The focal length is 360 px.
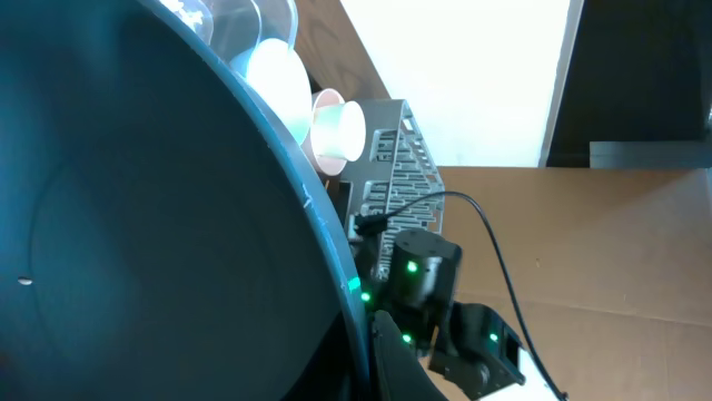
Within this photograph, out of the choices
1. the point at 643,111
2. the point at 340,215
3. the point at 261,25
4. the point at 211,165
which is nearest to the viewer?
the point at 211,165

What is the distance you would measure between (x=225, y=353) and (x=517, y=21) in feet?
2.40

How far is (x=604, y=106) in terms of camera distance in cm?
89.0

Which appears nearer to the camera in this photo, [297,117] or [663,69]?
[297,117]

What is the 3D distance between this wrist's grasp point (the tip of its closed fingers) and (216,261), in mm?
58

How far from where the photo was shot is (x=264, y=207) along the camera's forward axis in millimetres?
110

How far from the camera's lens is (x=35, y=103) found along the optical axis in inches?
4.61

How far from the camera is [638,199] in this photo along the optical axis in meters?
1.02

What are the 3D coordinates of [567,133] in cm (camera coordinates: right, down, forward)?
(58.9, -19.3, 101.1)

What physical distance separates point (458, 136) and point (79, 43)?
1.02 m

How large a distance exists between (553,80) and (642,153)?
0.50 meters

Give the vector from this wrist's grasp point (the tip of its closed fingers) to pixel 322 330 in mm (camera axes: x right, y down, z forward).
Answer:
(-10, 6, 17)

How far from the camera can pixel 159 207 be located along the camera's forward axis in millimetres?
125

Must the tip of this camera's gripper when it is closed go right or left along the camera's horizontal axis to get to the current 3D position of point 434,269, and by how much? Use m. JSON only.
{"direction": "right", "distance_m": 0.072}

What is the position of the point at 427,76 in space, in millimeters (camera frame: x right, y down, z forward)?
(156, -284, 817)

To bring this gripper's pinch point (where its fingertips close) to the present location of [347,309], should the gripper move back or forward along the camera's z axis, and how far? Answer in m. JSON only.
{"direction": "back", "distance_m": 0.025}

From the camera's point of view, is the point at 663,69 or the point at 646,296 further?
the point at 646,296

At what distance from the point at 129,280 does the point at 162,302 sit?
0.02 meters

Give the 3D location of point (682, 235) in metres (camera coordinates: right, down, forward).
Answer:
(0.868, 0.091, 0.958)

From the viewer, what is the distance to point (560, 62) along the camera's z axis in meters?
0.74

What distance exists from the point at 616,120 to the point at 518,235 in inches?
15.85

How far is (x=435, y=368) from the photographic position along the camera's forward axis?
1.167 feet

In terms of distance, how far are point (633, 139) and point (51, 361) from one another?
127.4 cm

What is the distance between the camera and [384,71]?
2.691 ft

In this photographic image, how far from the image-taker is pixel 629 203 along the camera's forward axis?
1.02 meters

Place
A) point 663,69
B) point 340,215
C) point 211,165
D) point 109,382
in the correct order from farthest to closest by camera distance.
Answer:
point 663,69
point 340,215
point 109,382
point 211,165

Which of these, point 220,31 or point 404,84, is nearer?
point 220,31
